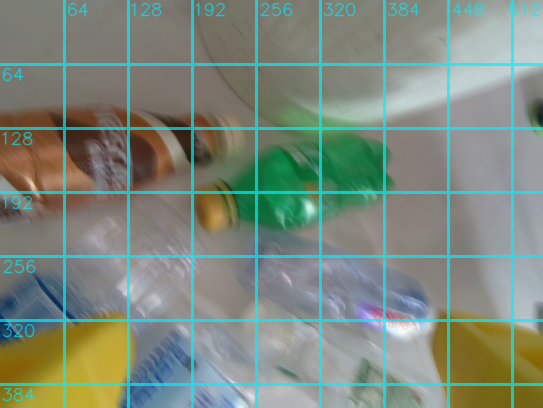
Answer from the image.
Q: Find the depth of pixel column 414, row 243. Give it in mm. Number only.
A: 362
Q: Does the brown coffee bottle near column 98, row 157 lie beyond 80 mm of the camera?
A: Yes.
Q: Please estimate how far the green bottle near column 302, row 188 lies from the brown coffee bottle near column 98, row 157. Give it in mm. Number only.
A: 125
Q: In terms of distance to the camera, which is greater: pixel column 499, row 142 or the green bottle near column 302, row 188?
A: pixel column 499, row 142
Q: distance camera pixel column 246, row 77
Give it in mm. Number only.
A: 261
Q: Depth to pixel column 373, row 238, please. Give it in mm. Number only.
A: 338
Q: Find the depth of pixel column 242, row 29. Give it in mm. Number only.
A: 229
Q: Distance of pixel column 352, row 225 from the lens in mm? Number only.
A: 328
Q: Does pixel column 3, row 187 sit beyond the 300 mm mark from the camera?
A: No.
